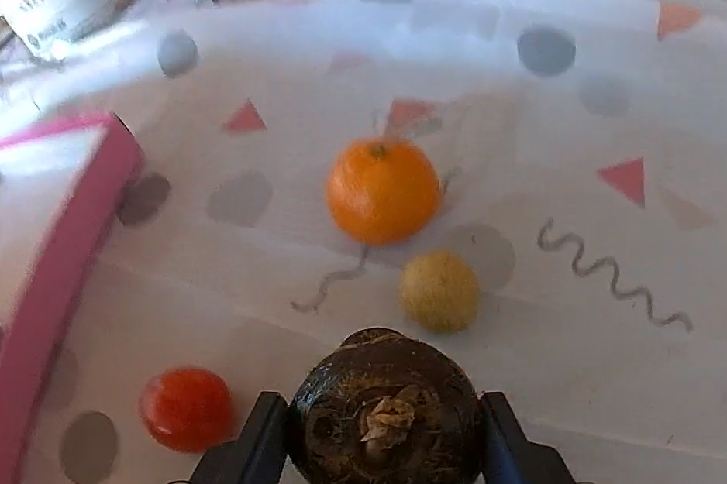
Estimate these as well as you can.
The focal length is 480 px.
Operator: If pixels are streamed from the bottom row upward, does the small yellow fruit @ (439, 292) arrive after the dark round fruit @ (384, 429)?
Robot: Yes
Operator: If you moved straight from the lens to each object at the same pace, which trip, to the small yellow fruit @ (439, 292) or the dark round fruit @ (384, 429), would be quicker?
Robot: The dark round fruit
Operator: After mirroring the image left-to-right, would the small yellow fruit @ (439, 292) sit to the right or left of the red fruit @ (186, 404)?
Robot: Left
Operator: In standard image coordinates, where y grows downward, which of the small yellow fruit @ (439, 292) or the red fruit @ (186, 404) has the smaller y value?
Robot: The small yellow fruit
